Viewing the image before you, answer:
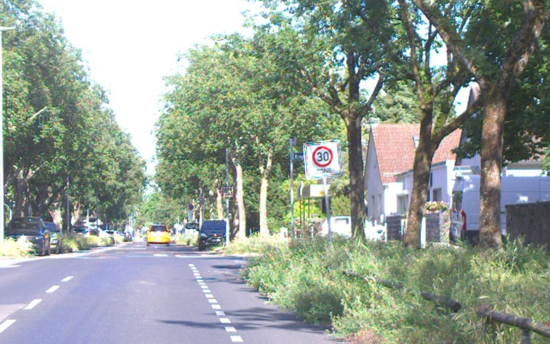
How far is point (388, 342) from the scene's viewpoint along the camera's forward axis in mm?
19222

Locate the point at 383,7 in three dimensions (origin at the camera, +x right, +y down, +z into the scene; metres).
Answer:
(2.19, -3.33, 39.93)

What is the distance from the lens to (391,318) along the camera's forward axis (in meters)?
21.9

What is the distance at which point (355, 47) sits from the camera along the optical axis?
46.8m

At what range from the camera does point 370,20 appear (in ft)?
136

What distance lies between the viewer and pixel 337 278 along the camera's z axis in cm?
2964

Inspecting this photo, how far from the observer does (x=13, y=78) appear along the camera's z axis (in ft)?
245

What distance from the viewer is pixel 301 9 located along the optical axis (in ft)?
163

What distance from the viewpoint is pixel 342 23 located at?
4962 centimetres

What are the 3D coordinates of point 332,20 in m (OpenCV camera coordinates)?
(1.24, -3.26, 42.64)

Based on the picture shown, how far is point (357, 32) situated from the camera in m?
41.8
